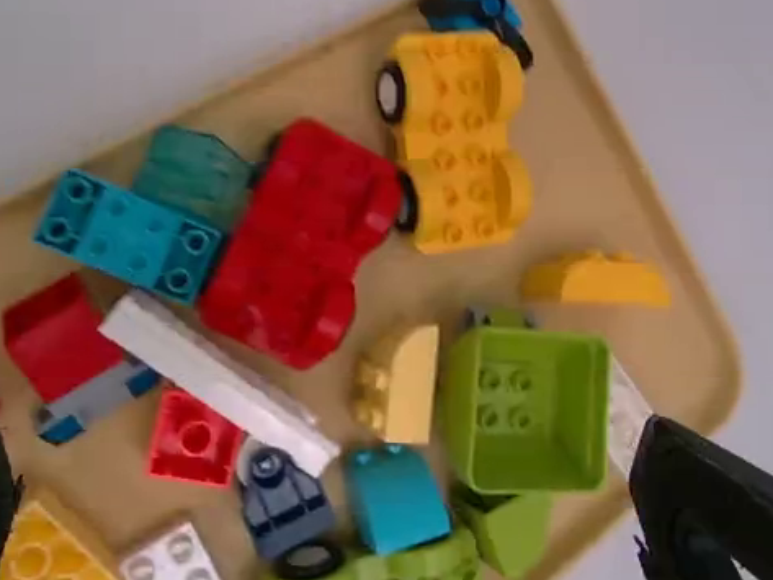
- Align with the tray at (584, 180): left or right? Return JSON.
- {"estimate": "right"}
